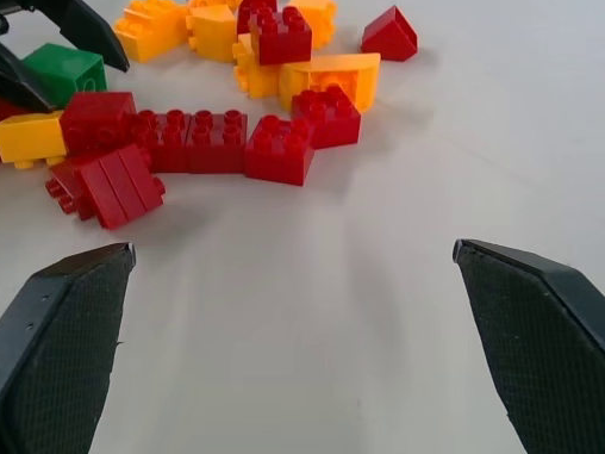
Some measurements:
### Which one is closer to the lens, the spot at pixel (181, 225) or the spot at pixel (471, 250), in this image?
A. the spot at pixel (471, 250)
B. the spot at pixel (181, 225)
A

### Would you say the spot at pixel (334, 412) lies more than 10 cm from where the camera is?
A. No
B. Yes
B

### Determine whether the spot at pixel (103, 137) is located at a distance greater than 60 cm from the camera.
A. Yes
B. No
B

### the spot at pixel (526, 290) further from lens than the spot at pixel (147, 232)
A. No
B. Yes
A

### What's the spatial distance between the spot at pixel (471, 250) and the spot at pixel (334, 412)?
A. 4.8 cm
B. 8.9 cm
B

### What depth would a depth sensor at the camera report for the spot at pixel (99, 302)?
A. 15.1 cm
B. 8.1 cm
B

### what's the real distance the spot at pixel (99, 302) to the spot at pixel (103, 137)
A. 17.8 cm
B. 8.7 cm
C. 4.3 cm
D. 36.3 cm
A

